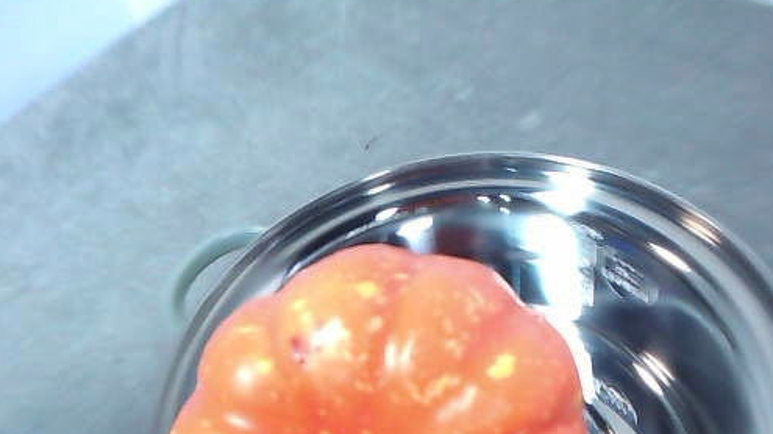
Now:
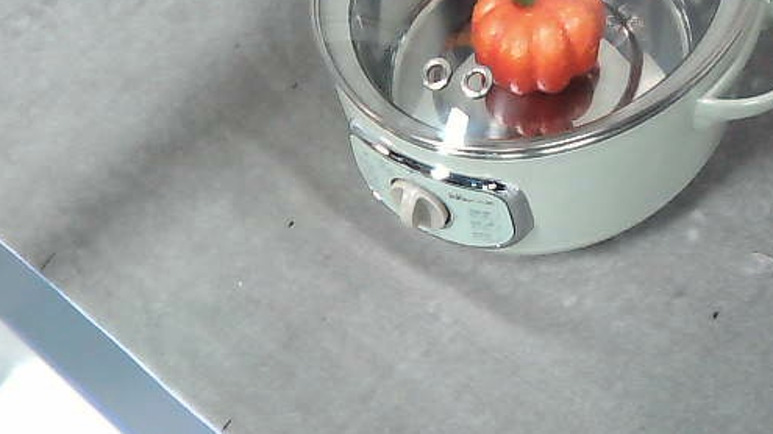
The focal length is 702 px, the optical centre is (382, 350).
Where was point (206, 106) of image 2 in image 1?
[65, 432]
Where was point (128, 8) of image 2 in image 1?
[9, 296]
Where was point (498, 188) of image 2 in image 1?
out of view
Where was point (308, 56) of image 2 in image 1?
hidden
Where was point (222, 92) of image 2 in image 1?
[89, 415]
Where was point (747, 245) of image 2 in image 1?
out of view
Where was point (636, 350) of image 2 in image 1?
out of view
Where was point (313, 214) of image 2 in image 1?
out of view
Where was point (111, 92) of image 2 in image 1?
out of view
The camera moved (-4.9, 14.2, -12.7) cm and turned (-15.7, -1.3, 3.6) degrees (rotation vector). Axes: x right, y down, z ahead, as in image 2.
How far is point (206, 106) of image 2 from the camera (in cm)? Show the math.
Same point in image 1: (65, 432)
Lens distortion: small
Corrected for the turn = (65, 432) rotated by (15.7, 1.3, -3.6) degrees = (83, 258)
Parallax in y = 258 - 106 = 152 px
Pixels from centre = 258 - 350 = -92 px
Depth = (focal length * move down - pixels from centre * move ahead) / parallax = (702 * 14.2 - (-92) * (-12.7)) / 152 = (9968.4 - 1168.4) / 152 = 8800 / 152 = 57.9 cm
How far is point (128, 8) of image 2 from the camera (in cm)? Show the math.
Same point in image 1: (9, 296)
Lens distortion: small
Corrected for the turn = (9, 296) rotated by (15.7, 1.3, -3.6) degrees = (0, 120)
Parallax in x = 0 - 128 = -128 px
Pixels from centre = 0 - 382 = -382 px
Depth = (focal length * move right - pixels from centre * move ahead) / parallax = (702 * (-4.9) - (-382) * (-12.7)) / (-128) = (-3439.8 - 4851.4) / (-128) = -8291.2 / (-128) = 64.8 cm
